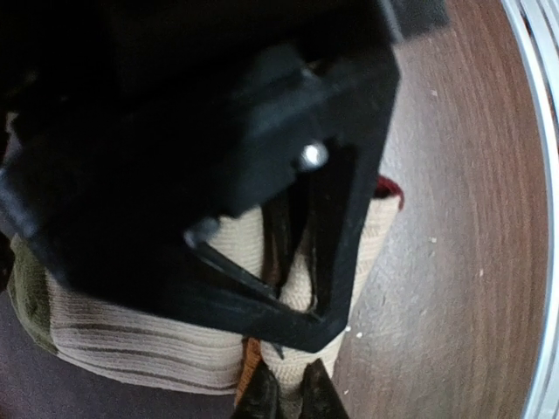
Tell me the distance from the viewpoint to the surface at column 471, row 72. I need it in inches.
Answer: Close to 4.5 inches.
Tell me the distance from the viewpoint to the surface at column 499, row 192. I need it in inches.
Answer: Close to 4.5 inches.
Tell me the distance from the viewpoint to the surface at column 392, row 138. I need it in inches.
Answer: Close to 4.4 inches.
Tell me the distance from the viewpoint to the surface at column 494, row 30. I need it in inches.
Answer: Close to 4.5 inches.
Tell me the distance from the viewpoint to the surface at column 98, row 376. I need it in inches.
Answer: Close to 4.1 inches.
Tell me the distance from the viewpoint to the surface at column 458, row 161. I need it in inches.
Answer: Close to 4.5 inches.
